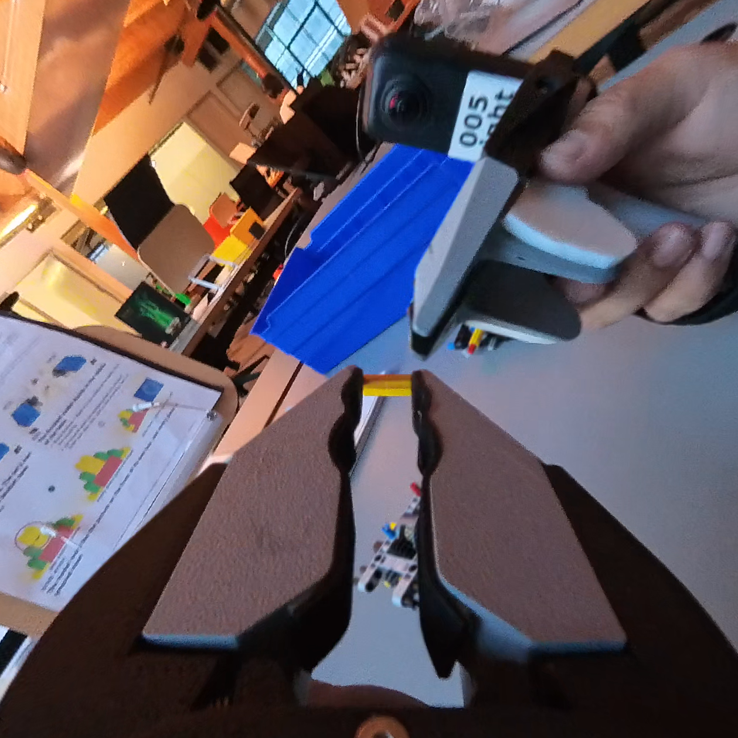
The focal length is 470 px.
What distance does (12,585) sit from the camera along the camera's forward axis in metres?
0.445

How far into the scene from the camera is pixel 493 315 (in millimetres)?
178

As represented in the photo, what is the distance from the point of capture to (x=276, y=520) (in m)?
0.080

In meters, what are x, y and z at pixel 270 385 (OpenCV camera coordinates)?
(-0.155, 0.033, 0.759)

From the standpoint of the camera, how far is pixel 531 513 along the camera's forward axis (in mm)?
80

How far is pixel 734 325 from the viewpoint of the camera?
0.732 ft

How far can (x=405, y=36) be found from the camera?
0.241 meters

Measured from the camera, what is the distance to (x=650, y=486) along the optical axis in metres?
0.200

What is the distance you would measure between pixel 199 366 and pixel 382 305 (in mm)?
274

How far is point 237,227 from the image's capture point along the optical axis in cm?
247.2

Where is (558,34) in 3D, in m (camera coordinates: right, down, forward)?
(0.193, -0.330, 0.508)

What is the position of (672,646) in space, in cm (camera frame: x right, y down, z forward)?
(4.1, 3.7, 5.8)

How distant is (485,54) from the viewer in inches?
9.36
